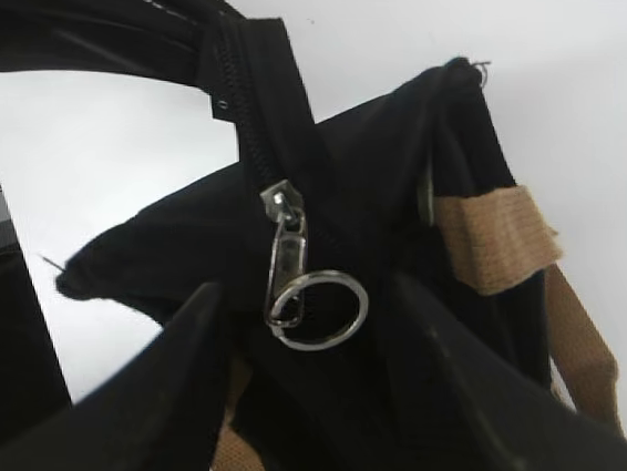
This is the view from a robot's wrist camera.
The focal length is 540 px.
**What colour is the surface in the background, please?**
Pale grey

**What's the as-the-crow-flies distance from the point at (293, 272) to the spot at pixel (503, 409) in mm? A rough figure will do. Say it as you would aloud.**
seventy-one millimetres

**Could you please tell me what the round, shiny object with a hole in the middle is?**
A metal ring

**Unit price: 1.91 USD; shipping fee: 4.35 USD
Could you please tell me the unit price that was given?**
1.91 USD

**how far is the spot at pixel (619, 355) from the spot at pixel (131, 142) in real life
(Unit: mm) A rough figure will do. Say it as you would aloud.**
three hundred nineteen millimetres

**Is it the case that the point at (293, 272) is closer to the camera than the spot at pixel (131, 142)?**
yes

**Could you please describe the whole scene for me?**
A dark fabric item with tan parts lies on a pale surface, with a zip running along a raised strip of it. A metal ring hangs from the zip's pull. Two blurry dark gripper fingers reach in from the bottom, on either side of the ring.

